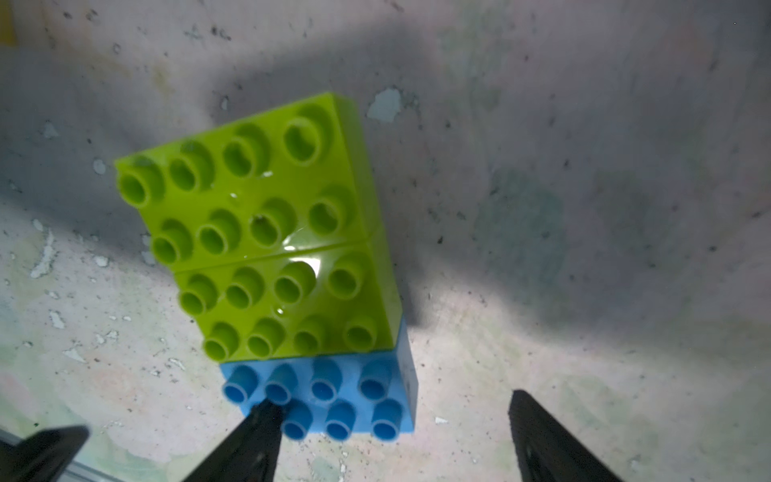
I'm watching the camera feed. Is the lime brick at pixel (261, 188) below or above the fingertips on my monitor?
The lime brick at pixel (261, 188) appears above the fingertips in the image.
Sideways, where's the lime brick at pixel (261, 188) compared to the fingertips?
Looks like 32mm to the left.
